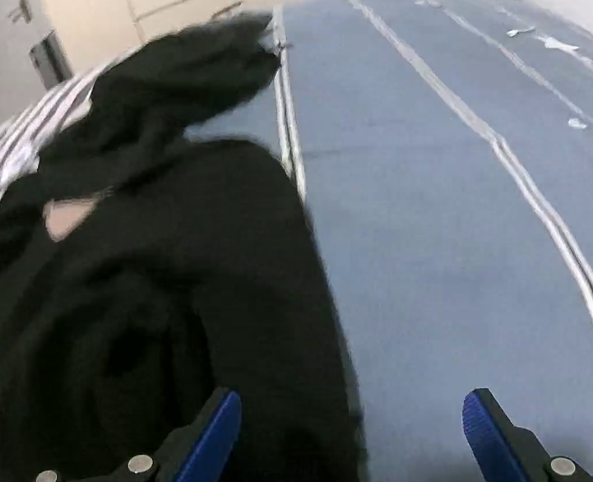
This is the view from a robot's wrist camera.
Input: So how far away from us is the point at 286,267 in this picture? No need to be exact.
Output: ~22cm
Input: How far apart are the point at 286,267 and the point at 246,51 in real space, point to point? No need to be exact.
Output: ~37cm
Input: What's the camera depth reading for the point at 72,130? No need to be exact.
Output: ~40cm
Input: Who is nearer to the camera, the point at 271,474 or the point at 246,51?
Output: the point at 271,474
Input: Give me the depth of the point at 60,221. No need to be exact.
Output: ~34cm
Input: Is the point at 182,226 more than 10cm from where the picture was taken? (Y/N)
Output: Y
